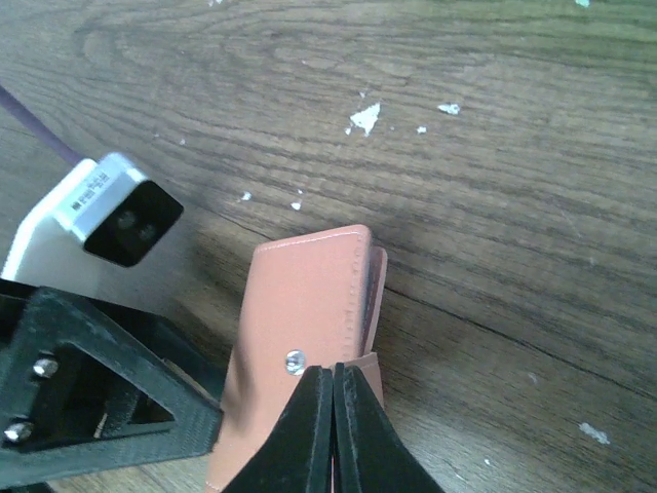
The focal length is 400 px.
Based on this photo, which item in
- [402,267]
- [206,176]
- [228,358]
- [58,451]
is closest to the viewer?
[58,451]

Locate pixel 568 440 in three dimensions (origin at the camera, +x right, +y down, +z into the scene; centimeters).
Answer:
(8.8, 7.1, 14.4)

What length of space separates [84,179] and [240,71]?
12.7 centimetres

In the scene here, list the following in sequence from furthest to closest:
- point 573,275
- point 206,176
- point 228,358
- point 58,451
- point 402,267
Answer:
point 206,176
point 228,358
point 402,267
point 573,275
point 58,451

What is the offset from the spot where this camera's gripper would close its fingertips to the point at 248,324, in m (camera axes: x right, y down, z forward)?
(-0.034, -0.002, 0.073)

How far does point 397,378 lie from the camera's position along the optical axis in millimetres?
172

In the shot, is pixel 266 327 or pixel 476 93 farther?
pixel 476 93

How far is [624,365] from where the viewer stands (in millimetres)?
144

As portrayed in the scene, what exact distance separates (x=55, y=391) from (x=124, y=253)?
6.3cm

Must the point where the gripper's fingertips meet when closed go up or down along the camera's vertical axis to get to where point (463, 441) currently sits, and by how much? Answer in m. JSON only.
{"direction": "down", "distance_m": 0.042}

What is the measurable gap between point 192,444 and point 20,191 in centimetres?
28.2

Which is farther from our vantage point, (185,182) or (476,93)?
(185,182)

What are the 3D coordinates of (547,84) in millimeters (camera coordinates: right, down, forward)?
(100, -73, 180)

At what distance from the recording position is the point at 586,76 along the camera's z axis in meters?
0.17

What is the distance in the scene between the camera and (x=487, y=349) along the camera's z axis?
0.16 meters

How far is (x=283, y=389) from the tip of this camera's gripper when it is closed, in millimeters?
50

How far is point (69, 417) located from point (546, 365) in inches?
7.72

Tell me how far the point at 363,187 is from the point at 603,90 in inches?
4.37

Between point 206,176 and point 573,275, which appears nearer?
point 573,275

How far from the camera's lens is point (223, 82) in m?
0.26

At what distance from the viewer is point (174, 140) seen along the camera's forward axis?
10.24 inches

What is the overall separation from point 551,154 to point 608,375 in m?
0.09

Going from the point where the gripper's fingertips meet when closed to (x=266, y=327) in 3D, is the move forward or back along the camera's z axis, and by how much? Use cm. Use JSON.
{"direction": "forward", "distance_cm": 6.5}

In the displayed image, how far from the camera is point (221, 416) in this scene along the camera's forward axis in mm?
140

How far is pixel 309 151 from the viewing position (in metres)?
0.22

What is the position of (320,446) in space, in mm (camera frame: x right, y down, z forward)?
(-1, 32, 63)

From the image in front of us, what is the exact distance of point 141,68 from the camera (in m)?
0.29
